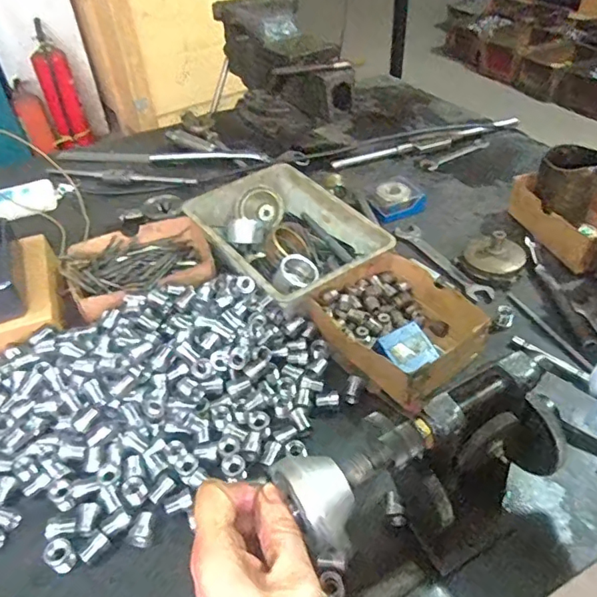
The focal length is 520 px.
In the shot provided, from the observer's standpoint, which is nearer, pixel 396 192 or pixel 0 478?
pixel 0 478

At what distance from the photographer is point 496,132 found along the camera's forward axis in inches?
37.29

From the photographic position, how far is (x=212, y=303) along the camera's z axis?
595 millimetres

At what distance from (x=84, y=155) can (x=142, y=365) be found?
0.61 m

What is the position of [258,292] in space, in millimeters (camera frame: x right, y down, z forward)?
(-47, -7, 614)

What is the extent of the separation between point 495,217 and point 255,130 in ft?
1.60

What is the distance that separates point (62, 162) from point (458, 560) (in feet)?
3.04

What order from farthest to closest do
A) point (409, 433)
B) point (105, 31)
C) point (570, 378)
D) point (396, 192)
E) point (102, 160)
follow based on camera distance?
point (105, 31) → point (102, 160) → point (396, 192) → point (570, 378) → point (409, 433)

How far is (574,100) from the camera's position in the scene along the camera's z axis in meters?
2.44

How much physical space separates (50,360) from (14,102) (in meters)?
1.96

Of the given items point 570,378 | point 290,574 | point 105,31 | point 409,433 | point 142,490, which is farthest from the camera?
point 105,31

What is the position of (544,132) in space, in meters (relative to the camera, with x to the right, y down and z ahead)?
(1.228, -0.828, 2.608)

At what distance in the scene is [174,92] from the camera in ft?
7.05

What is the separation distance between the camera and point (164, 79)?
2102 millimetres

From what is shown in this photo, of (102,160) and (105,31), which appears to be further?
(105,31)

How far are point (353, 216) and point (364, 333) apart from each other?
0.563 ft

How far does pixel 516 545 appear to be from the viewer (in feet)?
1.42

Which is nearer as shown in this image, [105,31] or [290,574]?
[290,574]

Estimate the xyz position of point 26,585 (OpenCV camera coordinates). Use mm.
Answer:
(-220, 233, 423)

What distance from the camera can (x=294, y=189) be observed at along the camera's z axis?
76.3 centimetres

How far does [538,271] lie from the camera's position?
664 millimetres

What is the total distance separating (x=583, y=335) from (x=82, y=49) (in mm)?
2223

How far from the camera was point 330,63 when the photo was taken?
0.91 meters
